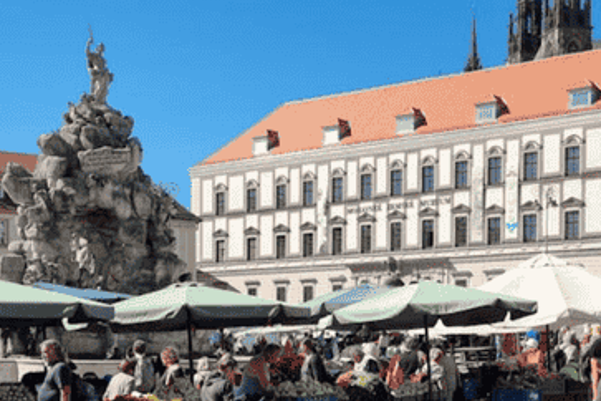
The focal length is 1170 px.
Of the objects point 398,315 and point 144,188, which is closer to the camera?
point 398,315

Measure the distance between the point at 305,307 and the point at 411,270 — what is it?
46.9 metres

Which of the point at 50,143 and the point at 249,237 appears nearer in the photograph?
the point at 50,143

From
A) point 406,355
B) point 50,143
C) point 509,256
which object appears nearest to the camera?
point 406,355

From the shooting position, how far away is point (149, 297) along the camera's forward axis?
51.9 ft

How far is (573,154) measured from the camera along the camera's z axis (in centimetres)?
5959

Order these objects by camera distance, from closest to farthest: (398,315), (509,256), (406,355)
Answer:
(398,315), (406,355), (509,256)

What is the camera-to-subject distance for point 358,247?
220 ft

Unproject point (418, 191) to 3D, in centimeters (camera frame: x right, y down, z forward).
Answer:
(647, -50, 6468)

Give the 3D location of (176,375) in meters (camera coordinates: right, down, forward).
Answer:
(-1.55, 2.19, 14.60)

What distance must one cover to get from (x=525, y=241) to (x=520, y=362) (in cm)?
3854

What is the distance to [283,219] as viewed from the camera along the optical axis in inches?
2741

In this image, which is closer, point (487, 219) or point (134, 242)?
point (134, 242)

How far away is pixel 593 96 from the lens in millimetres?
59368

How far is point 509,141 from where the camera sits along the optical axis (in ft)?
203

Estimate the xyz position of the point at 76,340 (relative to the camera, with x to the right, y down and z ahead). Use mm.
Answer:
(-4816, 3015, 25099)

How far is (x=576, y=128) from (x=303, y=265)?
718 inches

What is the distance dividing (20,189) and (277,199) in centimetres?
4444

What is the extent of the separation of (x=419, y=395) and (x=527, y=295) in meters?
4.12

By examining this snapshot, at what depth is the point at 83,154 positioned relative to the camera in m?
26.3

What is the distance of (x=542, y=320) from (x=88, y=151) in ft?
42.0

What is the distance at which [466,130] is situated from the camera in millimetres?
63000

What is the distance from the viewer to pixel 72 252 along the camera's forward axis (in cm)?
2577
